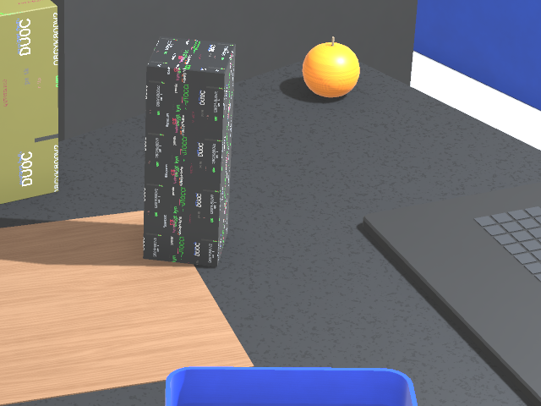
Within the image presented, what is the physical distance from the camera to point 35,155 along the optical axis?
1.935 metres

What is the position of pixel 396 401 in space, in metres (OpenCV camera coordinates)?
(0.104, 0.165, 1.657)

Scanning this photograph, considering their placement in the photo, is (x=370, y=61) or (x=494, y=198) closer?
(x=494, y=198)

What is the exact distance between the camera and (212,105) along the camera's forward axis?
5.817 feet

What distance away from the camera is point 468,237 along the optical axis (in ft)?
6.241

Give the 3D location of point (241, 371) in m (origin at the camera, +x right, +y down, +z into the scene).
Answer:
(-0.024, 0.139, 1.641)

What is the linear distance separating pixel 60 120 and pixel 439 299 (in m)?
1.437

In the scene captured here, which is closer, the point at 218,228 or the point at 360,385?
the point at 360,385

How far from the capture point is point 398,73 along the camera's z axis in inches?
143.60

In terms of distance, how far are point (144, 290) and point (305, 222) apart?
0.205 meters

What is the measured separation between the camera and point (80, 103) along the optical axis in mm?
3141

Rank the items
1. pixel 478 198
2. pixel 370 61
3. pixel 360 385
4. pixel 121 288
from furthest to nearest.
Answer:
pixel 370 61 → pixel 478 198 → pixel 121 288 → pixel 360 385

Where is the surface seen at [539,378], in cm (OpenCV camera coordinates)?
(22.9, 14.9, 169.3)

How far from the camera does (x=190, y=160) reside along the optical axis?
70.95 inches

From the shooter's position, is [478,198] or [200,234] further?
[478,198]

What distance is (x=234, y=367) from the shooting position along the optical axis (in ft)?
5.387

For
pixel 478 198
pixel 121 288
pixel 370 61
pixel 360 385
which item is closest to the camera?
pixel 360 385

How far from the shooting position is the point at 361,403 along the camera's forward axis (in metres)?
1.663

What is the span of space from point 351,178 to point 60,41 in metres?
1.150

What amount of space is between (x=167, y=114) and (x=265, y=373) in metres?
0.275

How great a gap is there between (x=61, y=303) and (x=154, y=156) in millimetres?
157

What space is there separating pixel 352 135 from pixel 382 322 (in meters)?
0.370

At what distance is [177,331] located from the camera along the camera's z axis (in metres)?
1.752
